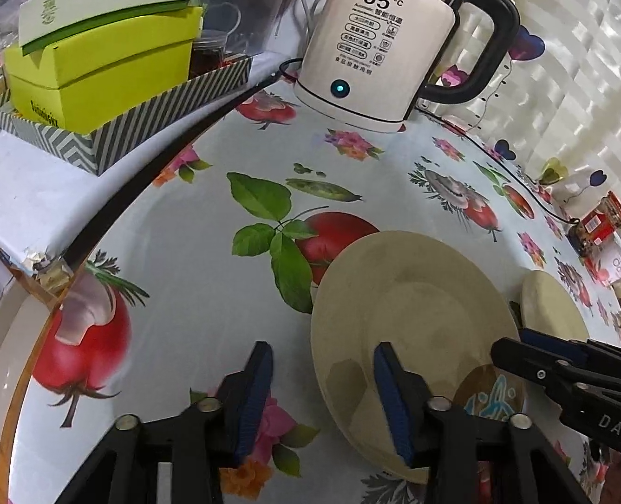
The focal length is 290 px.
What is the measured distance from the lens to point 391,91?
0.26m

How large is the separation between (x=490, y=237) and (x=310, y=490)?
26.4 cm

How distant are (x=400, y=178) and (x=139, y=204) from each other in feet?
0.70

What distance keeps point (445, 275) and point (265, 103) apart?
0.24 metres

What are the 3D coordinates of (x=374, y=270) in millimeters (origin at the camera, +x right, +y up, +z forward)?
(35, -10, 154)

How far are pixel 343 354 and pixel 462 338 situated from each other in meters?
0.09

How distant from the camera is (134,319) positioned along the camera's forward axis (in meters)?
0.12

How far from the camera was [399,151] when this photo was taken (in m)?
0.28

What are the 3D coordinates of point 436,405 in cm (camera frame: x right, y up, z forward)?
(3.7, -4.4, 6.9)

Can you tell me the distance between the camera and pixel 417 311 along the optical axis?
155mm

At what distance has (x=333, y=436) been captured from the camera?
4.33 inches

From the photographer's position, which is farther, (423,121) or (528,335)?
(423,121)

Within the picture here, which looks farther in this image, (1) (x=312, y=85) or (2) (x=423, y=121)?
(2) (x=423, y=121)

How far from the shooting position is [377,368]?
0.10 meters

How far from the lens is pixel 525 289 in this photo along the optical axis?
0.19 metres

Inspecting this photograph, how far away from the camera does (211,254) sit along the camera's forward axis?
0.488 feet

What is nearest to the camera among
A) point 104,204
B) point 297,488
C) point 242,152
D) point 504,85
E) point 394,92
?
point 297,488

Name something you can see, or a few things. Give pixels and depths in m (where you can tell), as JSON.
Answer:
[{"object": "white electric kettle", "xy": [374, 45], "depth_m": 0.219}, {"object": "striped tray", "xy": [146, 119], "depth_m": 0.180}, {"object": "red jar", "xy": [601, 219]}]
